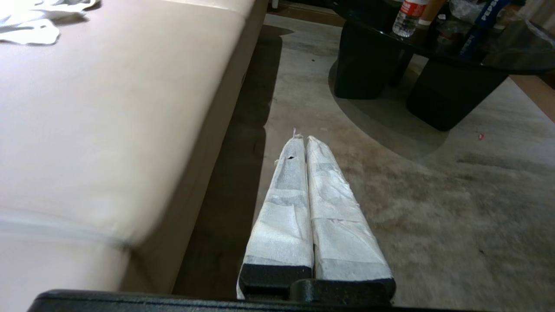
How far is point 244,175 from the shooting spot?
964 millimetres

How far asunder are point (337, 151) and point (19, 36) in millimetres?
931

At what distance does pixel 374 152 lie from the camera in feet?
3.731

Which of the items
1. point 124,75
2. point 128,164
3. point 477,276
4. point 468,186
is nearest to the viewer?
point 128,164

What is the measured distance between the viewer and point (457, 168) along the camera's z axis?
1140mm

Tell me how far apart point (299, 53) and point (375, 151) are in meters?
0.813

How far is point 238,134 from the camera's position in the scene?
3.613ft

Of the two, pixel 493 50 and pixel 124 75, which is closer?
pixel 124 75

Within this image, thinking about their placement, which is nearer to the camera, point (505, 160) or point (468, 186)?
point (468, 186)

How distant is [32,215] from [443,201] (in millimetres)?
1116

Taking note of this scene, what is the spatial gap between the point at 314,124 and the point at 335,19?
1.236m

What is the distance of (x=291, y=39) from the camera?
1.765 m

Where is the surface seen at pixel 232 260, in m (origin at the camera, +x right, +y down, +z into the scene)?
(-0.120, 0.268, 0.761)

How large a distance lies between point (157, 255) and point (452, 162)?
118.5 centimetres

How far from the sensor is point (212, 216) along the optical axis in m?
0.841

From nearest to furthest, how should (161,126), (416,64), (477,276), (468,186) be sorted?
(161,126)
(477,276)
(468,186)
(416,64)

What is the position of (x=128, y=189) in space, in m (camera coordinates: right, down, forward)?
(-0.197, 0.038, 0.375)

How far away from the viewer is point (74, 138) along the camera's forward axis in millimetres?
411

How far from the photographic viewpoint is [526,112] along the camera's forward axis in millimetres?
1549

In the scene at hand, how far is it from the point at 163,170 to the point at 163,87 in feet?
0.625

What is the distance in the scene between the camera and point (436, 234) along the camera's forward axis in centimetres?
90.6

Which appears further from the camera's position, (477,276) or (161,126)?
(477,276)

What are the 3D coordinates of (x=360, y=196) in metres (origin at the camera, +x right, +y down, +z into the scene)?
(0.288, 0.124, 0.970)
